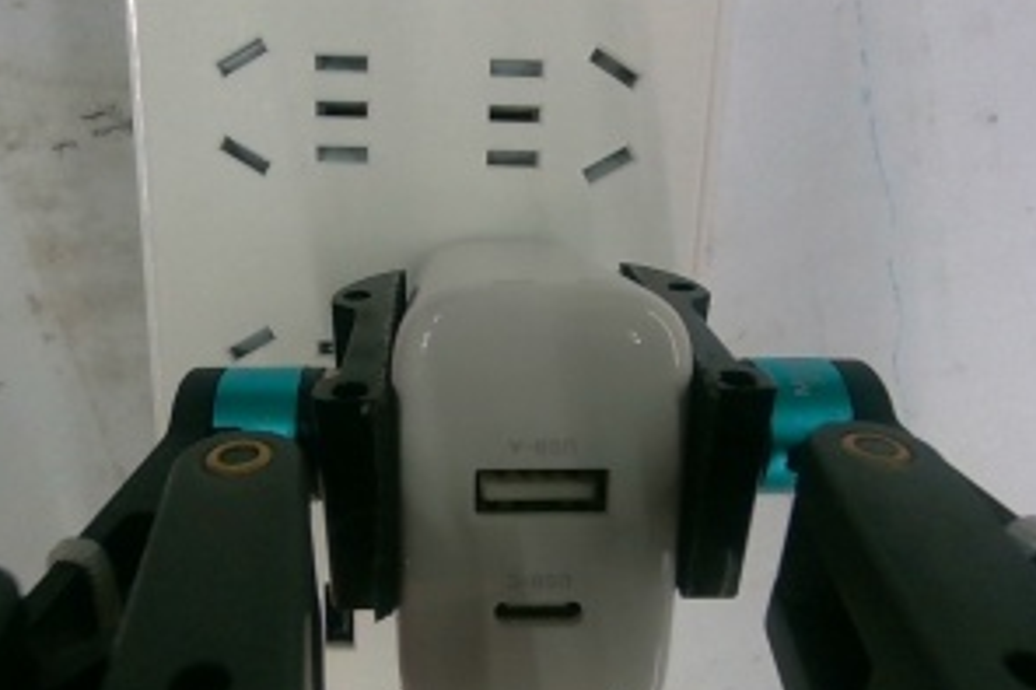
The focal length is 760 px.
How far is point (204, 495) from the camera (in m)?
0.070
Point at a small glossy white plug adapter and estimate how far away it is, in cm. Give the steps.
Position in the image: (540, 348)
Endpoints: (404, 492), (677, 492)
Size in the image = 677 − 404 = 273 px
Real size ≈ 3.1 cm
Depth = focal length × real size ÷ size in the image = 760 × 3.1 ÷ 273 = 8.6 cm
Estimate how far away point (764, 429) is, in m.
0.083
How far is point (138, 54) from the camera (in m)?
0.109
